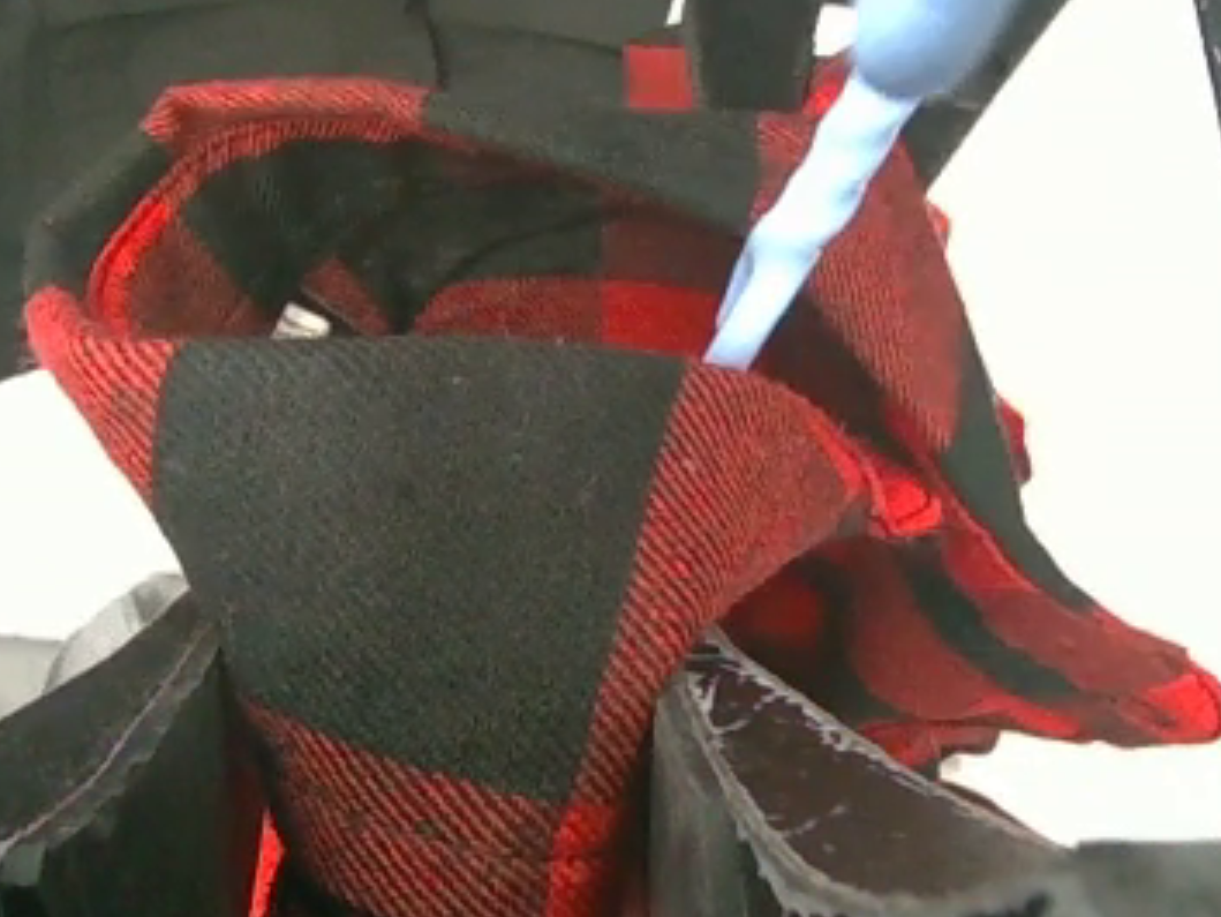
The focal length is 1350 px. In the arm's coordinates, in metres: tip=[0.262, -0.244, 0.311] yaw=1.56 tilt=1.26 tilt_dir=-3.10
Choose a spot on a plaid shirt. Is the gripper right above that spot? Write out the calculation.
Plaid shirt: pixel (465, 517)
Going straight down, the gripper lands at: (441, 580)
Gap right in the picture ~ 0.010 m
Gap up in the picture ~ -0.006 m (measured in the arm's xy plane; from this camera angle, the point appears above the landing spot)
Picture right, in the arm's axes = (cos(yaw), sin(yaw)) = (cos(1.56), sin(1.56)) = (0.011, 1.000)
Picture up, in the arm's axes = (-sin(yaw), cos(yaw)) = (-1.000, 0.011)
Move = gap right * picture right + gap up * picture up = 0.010 * (0.011, 1.000) + (-0.006) * (-1.000, 0.011) = (0.006, 0.010) m
Goal = tip + move = (0.262, -0.244) + (0.006, 0.010) = (0.268, -0.234) m
Length of the move = sqrt(0.006**2 + 0.010**2) = 0.012 m
Lined up (within 0.02 m)? 0.012 < 0.02, so yes
